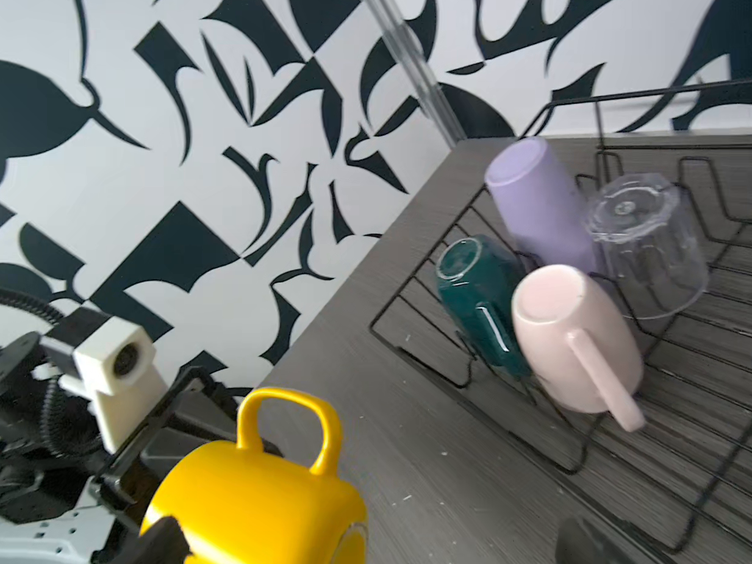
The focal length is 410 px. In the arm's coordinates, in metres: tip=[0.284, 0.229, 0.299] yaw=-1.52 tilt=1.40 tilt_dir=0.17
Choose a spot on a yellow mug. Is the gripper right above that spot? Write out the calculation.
Yellow mug: pixel (257, 521)
Going straight down, the gripper lands: below the image
Offset right in the image ≈ -0.095 m
Offset up in the image ≈ 0.045 m
Image right, in the arm's axes = (cos(yaw), sin(yaw)) = (cos(-1.52), sin(-1.52)) = (0.051, -0.999)
Image up, in the arm's axes = (-sin(yaw), cos(yaw)) = (0.999, 0.051)
Move = offset right × image right + offset up × image up = -0.095 × (0.051, -0.999) + 0.045 × (0.999, 0.051) = (0.040, 0.097) m
Goal = tip + move = (0.284, 0.229) + (0.040, 0.097) = (0.324, 0.326) m
Distance to move = √(0.040² + 0.097²) = 0.105 m
Lined up (within 0.02 m)? 0.105 ≥ 0.02, so no
